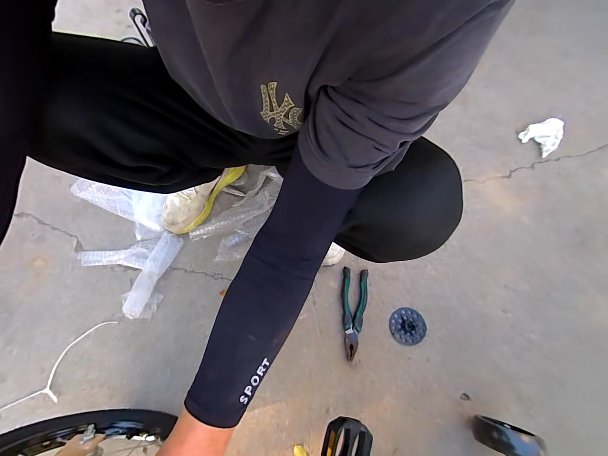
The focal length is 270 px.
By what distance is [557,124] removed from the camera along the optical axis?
67.3cm

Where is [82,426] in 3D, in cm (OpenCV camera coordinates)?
(-34.9, 31.2, 41.8)

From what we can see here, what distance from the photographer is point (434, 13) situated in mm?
155

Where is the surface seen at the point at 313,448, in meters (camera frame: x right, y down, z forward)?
(0.018, 0.426, 0.514)

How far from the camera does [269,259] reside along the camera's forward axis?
0.279 meters

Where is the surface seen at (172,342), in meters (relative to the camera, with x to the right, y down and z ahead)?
(-0.286, 0.250, 0.579)

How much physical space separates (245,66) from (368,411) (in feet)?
2.049

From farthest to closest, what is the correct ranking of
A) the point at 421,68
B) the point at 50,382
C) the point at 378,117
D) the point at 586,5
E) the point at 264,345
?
1. the point at 586,5
2. the point at 50,382
3. the point at 264,345
4. the point at 378,117
5. the point at 421,68

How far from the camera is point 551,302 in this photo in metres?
0.673

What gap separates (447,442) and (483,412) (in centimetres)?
9.1

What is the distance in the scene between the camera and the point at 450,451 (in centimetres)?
51.0

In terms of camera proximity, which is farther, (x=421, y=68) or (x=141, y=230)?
(x=141, y=230)

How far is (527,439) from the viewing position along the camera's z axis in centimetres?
43.7

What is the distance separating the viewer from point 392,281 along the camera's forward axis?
620 mm

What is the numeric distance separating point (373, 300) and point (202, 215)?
1.500 ft

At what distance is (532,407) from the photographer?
20.88 inches

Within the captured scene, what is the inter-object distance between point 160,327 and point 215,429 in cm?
42.2

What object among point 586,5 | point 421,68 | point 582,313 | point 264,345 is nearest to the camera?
point 421,68

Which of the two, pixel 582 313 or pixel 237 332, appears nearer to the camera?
pixel 237 332

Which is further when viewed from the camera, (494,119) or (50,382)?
(494,119)

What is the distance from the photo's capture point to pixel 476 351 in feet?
1.844

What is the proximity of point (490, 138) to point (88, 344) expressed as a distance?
1102mm

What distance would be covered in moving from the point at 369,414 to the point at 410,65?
608 mm
